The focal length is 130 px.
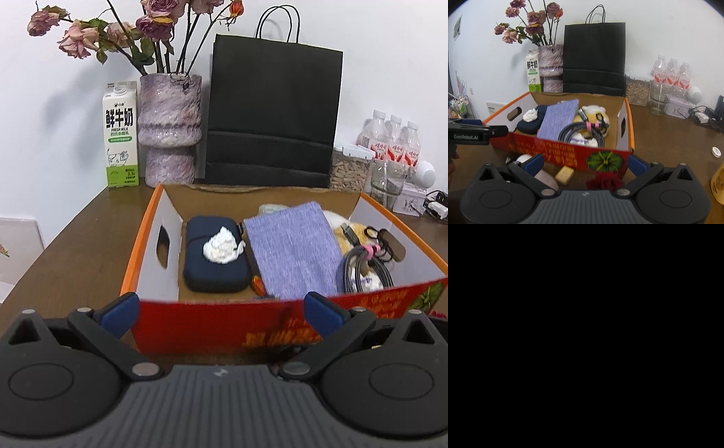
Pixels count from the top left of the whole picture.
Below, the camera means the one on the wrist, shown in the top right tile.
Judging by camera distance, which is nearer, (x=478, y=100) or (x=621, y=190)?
(x=621, y=190)

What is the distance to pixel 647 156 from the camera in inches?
10.15

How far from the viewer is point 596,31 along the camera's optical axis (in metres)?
0.393

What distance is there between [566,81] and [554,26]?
31.8 centimetres

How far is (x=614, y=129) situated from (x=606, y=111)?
75mm

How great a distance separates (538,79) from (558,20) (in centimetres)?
33.9

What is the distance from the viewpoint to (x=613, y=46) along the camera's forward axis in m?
0.395

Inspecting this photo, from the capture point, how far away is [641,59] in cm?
48.2

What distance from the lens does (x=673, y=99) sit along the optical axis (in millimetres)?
410

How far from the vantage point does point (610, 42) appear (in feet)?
1.287

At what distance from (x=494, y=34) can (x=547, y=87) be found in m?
0.732

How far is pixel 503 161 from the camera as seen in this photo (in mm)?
234

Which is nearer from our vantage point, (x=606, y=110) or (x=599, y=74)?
(x=606, y=110)

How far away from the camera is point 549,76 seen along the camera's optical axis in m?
0.533

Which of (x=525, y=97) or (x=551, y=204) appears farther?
(x=525, y=97)

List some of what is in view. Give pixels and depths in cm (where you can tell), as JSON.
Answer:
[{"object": "coiled black cable", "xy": [581, 130]}, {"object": "white crumpled tissue", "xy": [530, 116], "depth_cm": 31.4}, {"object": "tan block", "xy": [565, 174], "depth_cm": 20.7}, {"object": "small white cap", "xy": [716, 152]}, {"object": "purple notebook", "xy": [560, 118], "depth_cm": 29.4}, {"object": "plush toy", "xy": [594, 110]}]

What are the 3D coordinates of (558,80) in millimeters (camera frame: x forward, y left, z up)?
(569, 132, 204)

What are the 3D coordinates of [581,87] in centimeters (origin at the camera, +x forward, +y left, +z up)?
(52.3, 2.1, 15.5)
